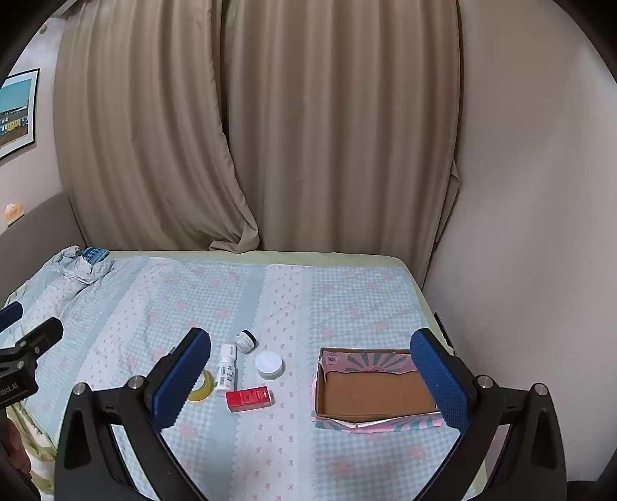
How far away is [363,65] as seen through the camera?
0.664 metres

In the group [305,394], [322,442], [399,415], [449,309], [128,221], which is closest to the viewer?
[399,415]

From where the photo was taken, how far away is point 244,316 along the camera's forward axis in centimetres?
70.5

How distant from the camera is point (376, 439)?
15.52 inches

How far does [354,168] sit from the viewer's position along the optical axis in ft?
2.991

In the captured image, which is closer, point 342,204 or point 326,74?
point 326,74

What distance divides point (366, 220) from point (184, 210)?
0.820 meters

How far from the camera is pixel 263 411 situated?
46.1 cm

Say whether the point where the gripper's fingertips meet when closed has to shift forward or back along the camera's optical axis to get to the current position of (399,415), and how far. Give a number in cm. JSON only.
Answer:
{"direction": "forward", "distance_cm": 23.4}

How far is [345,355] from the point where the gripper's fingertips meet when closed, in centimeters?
42.4

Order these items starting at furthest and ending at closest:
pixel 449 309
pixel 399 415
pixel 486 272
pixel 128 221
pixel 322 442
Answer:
pixel 128 221 → pixel 449 309 → pixel 486 272 → pixel 322 442 → pixel 399 415

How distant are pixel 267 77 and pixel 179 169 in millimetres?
514

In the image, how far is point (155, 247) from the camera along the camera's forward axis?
101.8 centimetres

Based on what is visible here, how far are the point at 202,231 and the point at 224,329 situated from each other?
1.842 feet

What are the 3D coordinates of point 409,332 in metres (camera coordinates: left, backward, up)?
(-0.304, -0.648, -0.206)

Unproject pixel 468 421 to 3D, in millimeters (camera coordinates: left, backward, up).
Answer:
(-52, -51, -52)

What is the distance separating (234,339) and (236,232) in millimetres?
534

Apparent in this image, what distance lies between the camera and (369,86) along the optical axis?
2.331ft

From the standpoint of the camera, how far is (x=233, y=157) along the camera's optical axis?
0.836m

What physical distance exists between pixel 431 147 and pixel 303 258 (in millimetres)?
735

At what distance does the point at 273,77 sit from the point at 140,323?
99.6 cm

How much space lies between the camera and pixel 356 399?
485 mm

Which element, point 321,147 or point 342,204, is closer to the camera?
point 321,147

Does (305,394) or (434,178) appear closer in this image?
(305,394)

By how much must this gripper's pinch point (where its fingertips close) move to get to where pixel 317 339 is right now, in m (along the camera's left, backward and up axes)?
(-0.024, -0.509, -0.176)

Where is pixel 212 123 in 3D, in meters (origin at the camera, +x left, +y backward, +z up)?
(0.356, -0.711, 0.519)

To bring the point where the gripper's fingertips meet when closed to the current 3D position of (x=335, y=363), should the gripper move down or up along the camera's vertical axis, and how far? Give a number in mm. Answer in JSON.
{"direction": "down", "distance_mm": 200}
